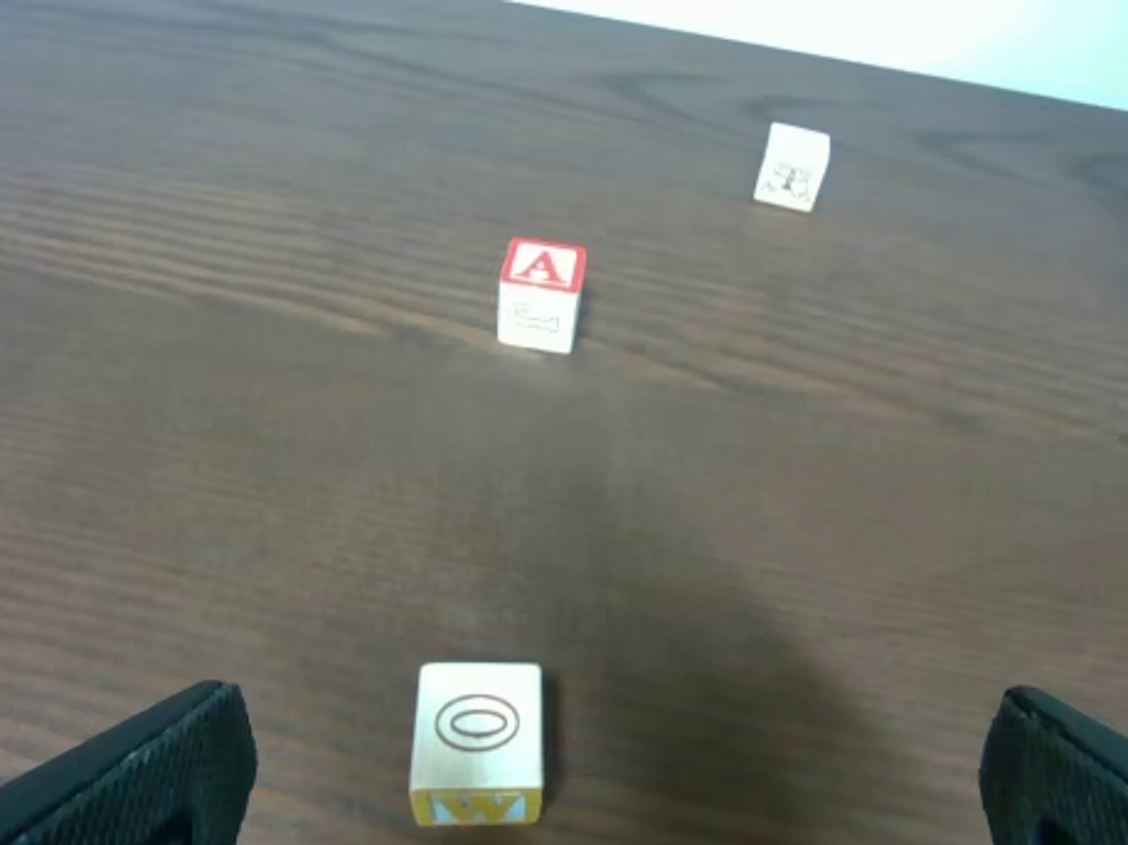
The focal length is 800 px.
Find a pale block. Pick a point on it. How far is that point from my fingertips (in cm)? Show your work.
Where the fingertips would meet: at (603, 728), depth ≈ 9.5 cm
Pale block: at (543, 269), depth ≈ 29.8 cm
Forward = object depth - fingertip depth = 29.8 - 9.5 = 20.3 cm
Right of the fingertips ≈ -2.5 cm
Down from the fingertips ≈ -9.9 cm
Total distance = √(forward² + right² + down²) = √(20.3² + (-2.5)² + (-9.9)²) = 22.7 cm
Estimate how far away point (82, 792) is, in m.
0.067
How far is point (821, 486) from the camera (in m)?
0.289
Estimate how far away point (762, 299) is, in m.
0.358
